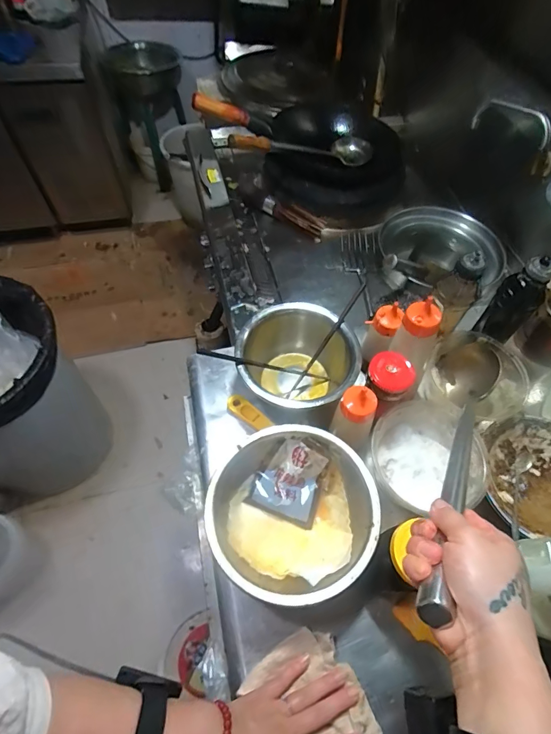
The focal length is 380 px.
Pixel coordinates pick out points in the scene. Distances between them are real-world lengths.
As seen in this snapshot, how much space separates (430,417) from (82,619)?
1223 millimetres

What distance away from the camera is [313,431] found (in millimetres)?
541

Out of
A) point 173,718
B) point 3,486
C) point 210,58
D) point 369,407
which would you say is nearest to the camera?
point 173,718

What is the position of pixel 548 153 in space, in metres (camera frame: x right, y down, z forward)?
(0.571, -0.446, 0.768)

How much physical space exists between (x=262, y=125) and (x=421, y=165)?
56.6 centimetres

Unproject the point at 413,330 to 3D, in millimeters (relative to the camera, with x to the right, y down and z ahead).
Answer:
(191, -49, 511)

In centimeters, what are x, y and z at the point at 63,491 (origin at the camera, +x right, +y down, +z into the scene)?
(-75.8, 44.8, 141.2)

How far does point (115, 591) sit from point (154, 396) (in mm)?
718

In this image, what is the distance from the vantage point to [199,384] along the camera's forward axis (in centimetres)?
67.1

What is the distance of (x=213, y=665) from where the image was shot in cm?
48.3

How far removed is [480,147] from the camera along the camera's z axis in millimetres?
1063

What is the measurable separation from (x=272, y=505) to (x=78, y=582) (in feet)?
3.462

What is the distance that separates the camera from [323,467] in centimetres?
55.1

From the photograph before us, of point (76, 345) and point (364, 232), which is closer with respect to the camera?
point (364, 232)

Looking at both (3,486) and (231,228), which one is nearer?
(231,228)

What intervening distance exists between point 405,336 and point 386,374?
0.079 m

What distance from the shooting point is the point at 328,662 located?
0.444 metres

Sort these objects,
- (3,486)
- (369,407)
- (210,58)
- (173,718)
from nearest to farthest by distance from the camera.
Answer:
(173,718)
(369,407)
(3,486)
(210,58)

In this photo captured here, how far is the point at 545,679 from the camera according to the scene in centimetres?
19.4

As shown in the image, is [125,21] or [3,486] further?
[125,21]

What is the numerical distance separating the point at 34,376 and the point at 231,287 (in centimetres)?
53.0

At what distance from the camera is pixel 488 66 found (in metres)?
0.982

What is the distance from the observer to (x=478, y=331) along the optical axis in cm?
64.3
